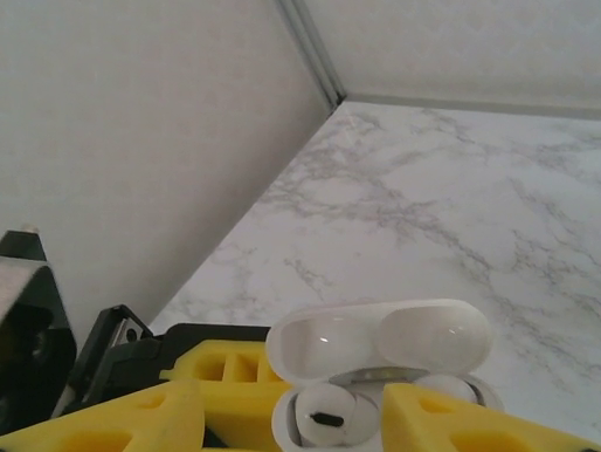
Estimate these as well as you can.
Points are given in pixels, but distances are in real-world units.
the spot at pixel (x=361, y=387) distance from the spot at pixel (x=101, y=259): 62.9 cm
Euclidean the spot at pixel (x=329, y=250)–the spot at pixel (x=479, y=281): 20.1 cm
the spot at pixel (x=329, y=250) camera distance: 61.9 cm
